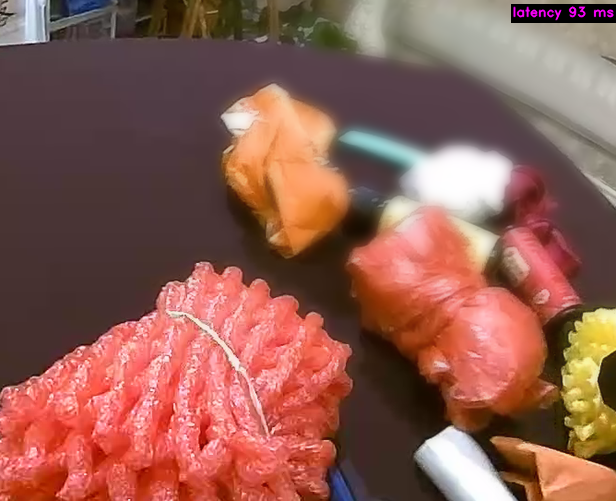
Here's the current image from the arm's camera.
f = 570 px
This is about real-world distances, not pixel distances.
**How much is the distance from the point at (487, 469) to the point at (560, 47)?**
Roughly 1.699 m

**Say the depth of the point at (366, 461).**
Roughly 0.161 m

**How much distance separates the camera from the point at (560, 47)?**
Roughly 1.526 m

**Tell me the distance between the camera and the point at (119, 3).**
Roughly 1.565 m

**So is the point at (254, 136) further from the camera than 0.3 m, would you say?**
Nope

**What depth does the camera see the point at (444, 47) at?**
Roughly 1.626 m

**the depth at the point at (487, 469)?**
Roughly 0.153 m

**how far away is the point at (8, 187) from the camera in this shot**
Roughly 0.222 m

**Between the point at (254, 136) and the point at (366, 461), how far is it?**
Roughly 0.129 m

